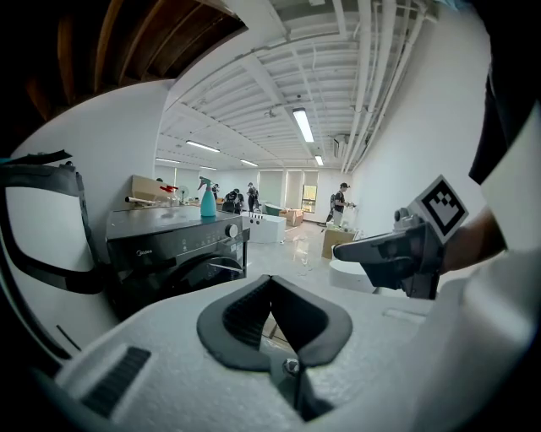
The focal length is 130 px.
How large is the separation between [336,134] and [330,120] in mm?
670

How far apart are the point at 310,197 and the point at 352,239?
10.462 feet

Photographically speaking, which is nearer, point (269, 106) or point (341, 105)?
point (341, 105)

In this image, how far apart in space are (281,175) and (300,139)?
2.261 m

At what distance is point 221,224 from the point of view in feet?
1.819

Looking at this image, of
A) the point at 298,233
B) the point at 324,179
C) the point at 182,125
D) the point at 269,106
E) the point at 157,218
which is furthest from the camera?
the point at 324,179

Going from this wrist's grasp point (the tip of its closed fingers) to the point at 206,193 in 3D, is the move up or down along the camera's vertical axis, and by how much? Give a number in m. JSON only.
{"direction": "up", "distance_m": 0.153}

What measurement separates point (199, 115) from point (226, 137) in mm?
1295

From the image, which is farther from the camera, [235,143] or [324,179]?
[324,179]

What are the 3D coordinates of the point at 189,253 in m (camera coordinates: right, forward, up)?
(-0.300, 0.417, -0.151)

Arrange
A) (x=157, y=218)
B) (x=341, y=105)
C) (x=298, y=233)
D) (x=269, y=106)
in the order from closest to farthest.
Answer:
(x=157, y=218) → (x=341, y=105) → (x=269, y=106) → (x=298, y=233)

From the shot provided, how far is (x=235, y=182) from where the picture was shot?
18.100 ft

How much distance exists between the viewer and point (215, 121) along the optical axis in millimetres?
2502

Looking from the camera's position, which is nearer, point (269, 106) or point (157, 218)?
point (157, 218)

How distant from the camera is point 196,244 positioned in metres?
0.442

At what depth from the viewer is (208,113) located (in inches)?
86.06

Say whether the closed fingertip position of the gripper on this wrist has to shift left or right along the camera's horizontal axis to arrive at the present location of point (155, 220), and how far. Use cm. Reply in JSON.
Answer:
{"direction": "left", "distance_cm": 47.7}

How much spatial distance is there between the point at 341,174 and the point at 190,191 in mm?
6890

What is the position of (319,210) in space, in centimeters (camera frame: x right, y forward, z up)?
(206.6, 523.3, 11.1)

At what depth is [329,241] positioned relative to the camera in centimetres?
248.5

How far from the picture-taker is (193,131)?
9.451ft

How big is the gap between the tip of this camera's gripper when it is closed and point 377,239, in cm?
12.9

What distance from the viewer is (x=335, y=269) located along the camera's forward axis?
1376 mm

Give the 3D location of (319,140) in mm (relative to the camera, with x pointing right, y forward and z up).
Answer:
(1354, 3158, 2034)

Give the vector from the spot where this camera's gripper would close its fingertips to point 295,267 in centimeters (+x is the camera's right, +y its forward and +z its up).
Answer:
(44.2, 207.1, -92.4)

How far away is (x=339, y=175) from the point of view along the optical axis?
4.933 m

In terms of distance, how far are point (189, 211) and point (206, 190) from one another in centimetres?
19.8
